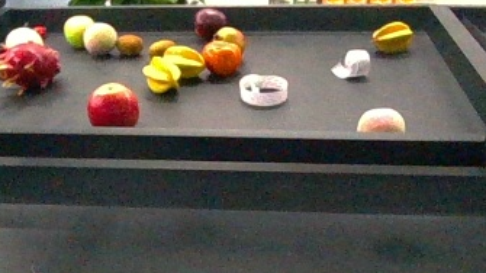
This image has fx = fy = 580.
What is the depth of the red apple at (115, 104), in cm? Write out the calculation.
Real size ≈ 9.2 cm
Endpoints: (87, 104), (138, 104)
Size in the image = 138 - 87 = 51 px
Depth = focal length × real size / size in the image = 580 × 9.2 / 51 = 104.6 cm
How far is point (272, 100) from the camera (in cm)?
117.6
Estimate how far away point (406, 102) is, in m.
1.17
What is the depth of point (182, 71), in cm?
126.9
